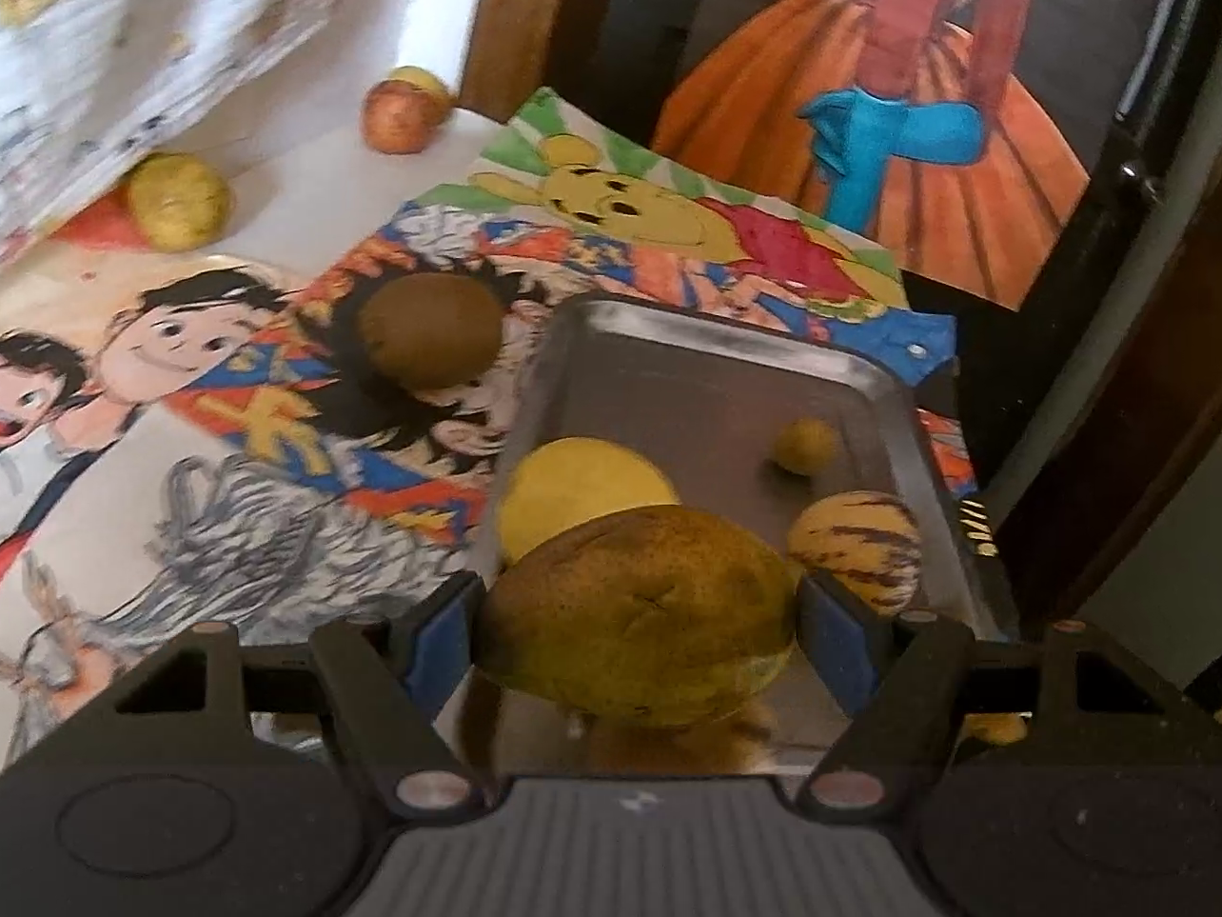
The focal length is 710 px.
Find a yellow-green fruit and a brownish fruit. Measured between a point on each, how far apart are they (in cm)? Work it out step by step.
Yellow-green fruit: pixel (659, 614), depth ≈ 12.2 cm
Brownish fruit: pixel (431, 330), depth ≈ 28.5 cm
Gap in the image plane ≈ 11.4 cm
Depth gap = 28.5 − 12.2 = 16.3 cm
Straight-line distance = √(gap in the image plane² + depth gap²) = √(11.4² + 16.3²) = 19.9 cm
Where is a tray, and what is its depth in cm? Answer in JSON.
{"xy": [700, 394], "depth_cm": 36.1}
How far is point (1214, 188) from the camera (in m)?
0.69
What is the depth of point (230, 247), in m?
0.35
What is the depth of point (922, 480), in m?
0.33
